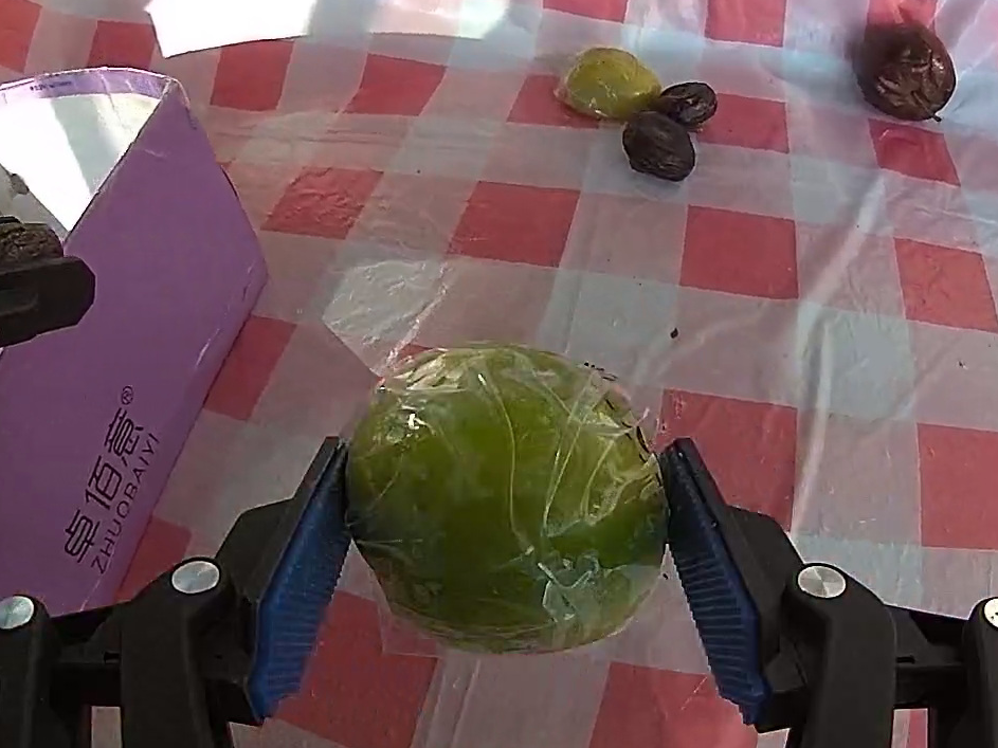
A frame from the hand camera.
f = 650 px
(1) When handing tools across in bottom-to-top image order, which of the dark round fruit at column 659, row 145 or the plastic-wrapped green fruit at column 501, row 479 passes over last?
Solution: the dark round fruit
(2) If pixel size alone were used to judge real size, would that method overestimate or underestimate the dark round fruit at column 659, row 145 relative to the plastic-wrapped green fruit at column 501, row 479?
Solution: underestimate
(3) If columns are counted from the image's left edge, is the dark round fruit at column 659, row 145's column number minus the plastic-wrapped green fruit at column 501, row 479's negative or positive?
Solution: positive
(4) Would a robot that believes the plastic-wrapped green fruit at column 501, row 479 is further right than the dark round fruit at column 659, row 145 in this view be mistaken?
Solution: yes
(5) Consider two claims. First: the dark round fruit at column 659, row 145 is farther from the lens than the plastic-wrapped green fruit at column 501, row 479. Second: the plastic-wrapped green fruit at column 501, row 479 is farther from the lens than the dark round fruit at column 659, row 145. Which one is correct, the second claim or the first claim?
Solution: the first claim
